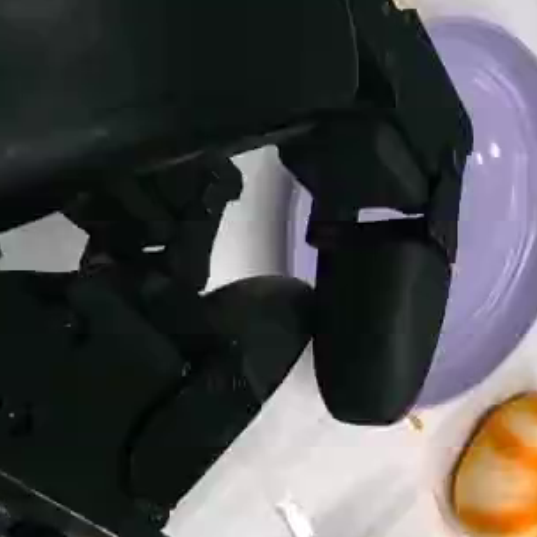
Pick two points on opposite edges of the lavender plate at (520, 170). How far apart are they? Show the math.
True size ≈ 18.7 cm
Edge pixels: (493, 369), (501, 29)
Apparent size = sqrt((501 - 493)^2 + (369 - 29)^2) = 340 px
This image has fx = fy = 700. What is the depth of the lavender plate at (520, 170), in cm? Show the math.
Distance from the camera = focal length * true size / apparent size = 700 * 18.7 / 340 = 38.5 cm
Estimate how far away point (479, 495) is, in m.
0.429
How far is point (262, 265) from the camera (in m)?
0.317
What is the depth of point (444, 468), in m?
0.435
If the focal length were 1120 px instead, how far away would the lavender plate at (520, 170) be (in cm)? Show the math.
Distance from the camera = focal length * true size / apparent size = 1120 * 18.7 / 340 = 61.6 cm
